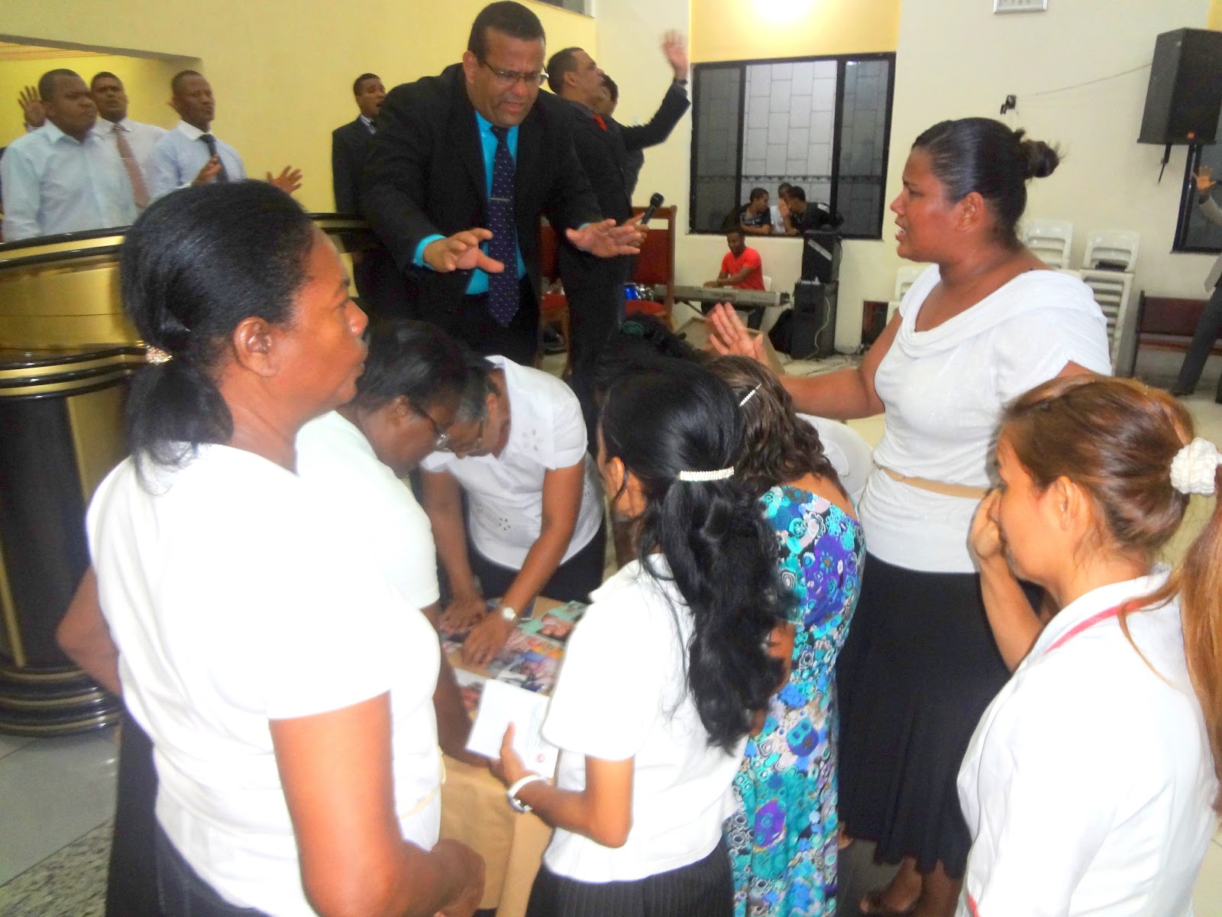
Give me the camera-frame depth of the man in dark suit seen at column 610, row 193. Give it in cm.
Maybe 372.4 cm.
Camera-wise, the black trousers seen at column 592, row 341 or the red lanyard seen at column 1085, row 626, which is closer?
That would be the red lanyard.
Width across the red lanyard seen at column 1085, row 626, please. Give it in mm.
Looks like 15 mm.
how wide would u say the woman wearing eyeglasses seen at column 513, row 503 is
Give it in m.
Close to 0.387 m.
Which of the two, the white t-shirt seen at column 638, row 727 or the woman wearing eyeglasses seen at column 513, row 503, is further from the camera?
The woman wearing eyeglasses is more distant.
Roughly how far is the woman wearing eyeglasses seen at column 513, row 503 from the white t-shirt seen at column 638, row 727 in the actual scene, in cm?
My estimate is 104.1 cm.
